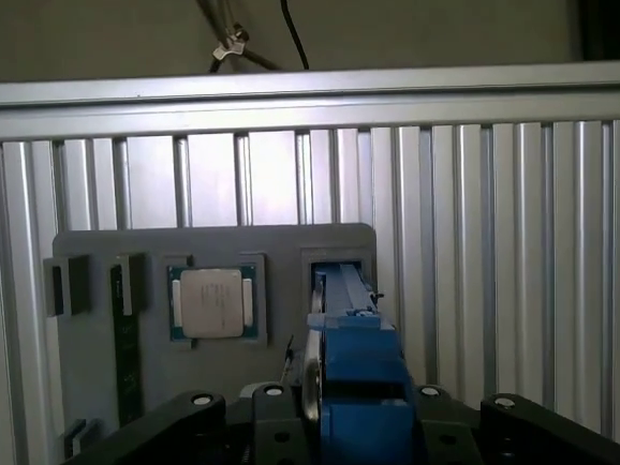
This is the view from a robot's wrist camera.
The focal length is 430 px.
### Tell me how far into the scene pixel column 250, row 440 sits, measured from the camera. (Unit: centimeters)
Depth: 10.0 cm.

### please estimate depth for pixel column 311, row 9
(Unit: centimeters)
The camera is 103.9 cm from pixel column 311, row 9.

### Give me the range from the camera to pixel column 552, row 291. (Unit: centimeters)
Roughly 27.9 cm from the viewpoint.

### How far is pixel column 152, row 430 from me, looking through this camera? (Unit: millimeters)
About 89 mm.

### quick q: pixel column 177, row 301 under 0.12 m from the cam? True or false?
false

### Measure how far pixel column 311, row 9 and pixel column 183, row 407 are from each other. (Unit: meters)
That's roughly 1.110 m.

